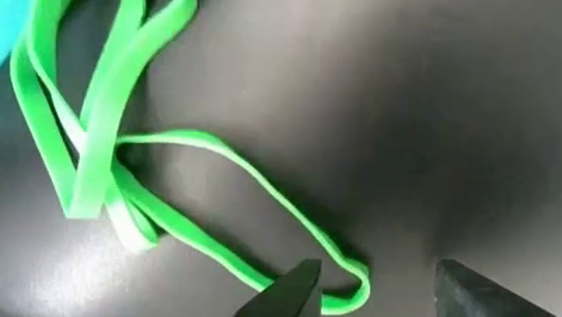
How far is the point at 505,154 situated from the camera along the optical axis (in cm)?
10.4

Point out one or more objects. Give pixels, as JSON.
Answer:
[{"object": "green rubber band", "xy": [101, 131]}]

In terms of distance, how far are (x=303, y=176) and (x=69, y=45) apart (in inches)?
2.70

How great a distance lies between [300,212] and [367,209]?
18mm

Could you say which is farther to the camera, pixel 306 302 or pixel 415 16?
pixel 415 16

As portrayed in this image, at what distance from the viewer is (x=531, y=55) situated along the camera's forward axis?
99mm

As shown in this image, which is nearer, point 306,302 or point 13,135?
point 306,302

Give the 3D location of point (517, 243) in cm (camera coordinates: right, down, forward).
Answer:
(6.0, 2.1, 10.8)

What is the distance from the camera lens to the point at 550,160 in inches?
4.03

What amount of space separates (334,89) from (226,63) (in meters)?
0.028

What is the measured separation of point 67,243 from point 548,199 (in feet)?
0.443

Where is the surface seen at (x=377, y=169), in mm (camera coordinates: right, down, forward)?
(25, 3, 113)

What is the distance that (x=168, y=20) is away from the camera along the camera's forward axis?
11.1cm

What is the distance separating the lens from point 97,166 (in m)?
0.111

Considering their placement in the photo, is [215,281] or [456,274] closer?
[456,274]

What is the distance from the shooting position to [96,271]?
0.141 meters

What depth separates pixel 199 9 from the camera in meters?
0.115

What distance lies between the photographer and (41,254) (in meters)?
0.144
